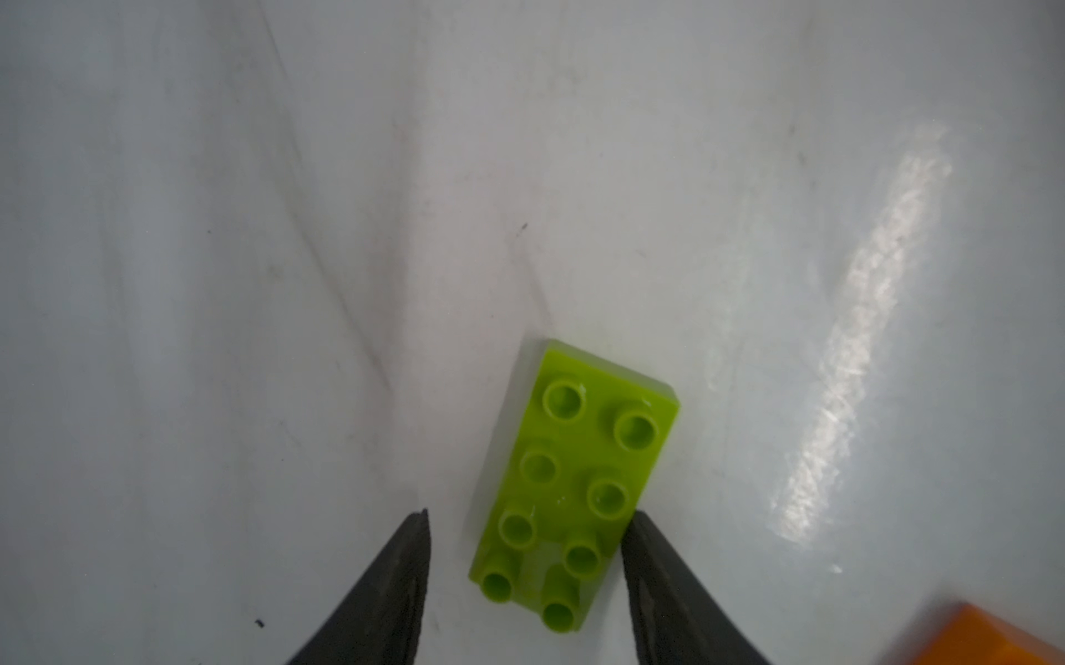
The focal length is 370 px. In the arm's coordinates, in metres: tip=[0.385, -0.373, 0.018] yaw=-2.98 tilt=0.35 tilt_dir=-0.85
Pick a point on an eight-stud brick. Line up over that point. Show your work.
Eight-stud brick: at (573, 490)
Spot straight below the gripper: (528, 535)
Gap right in the image ~ 0.012 m
Gap up in the image ~ 0.016 m
Image right, in the arm's axes = (cos(yaw), sin(yaw)) = (cos(-2.98), sin(-2.98)) = (-0.987, -0.161)
Image up, in the arm's axes = (-sin(yaw), cos(yaw)) = (0.161, -0.987)
Move = gap right * image right + gap up * image up = 0.012 * (-0.987, -0.161) + 0.016 * (0.161, -0.987) = (-0.009, -0.018) m
Goal = tip + move = (0.385, -0.373) + (-0.009, -0.018) = (0.376, -0.391) m
Length of the move = sqrt((-0.009)**2 + (-0.018)**2) = 0.02012 m
Lined up before the move (within 0.02 m)? 0.02012 >= 0.02, so no
